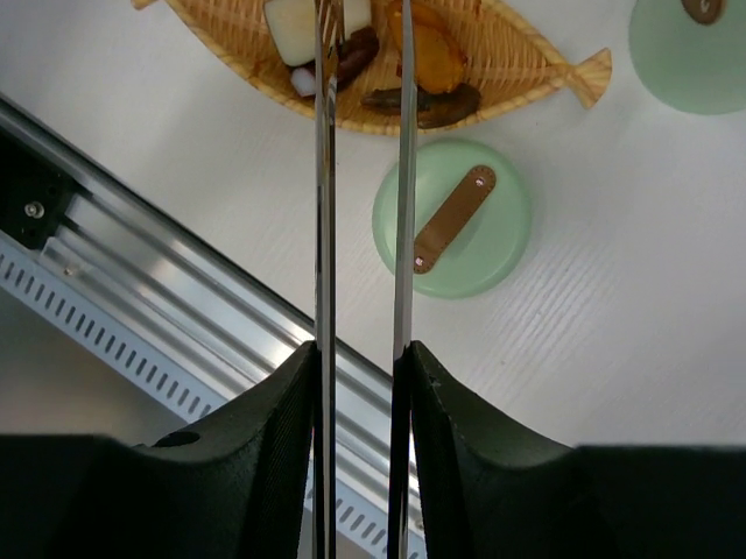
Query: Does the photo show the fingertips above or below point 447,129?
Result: Below.
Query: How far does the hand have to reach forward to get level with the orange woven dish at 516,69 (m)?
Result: About 0.19 m.
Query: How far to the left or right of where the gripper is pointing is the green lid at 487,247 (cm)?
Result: Right by 8 cm.
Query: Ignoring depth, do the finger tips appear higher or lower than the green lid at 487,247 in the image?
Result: Lower.
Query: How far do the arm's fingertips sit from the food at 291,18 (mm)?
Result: About 233 mm.
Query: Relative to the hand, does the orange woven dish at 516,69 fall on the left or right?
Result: Right.
